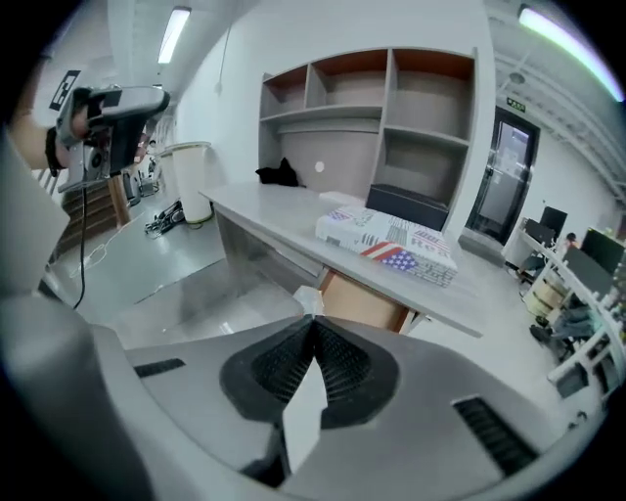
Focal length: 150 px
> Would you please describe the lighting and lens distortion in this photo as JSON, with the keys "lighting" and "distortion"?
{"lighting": "bright indoor lighting from ceiling tubes", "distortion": "strong fisheye curvature with dark corners"}
> Let me know the depth of pixel (279, 161). Measure in inches. Round it. Don't use digits.
thirty-one inches
> Work out how far pixel (213, 211) is from the spot at (367, 300). Measure in inches. Round it. Don't use digits.
sixty-eight inches
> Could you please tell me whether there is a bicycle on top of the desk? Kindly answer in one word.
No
> When you look at this picture and think about how far things are from the camera, which would you say is nearer, pixel (360, 187) or the spot at (367, 300)?
the spot at (367, 300)
> From this vantage point, how far off is pixel (239, 254)? Measure in inches. Round it. Don't use digits.
thirty-two inches
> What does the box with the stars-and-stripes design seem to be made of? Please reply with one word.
Cardboard
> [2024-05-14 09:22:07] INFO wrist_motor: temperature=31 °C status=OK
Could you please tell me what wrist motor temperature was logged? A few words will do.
It was 31 °C
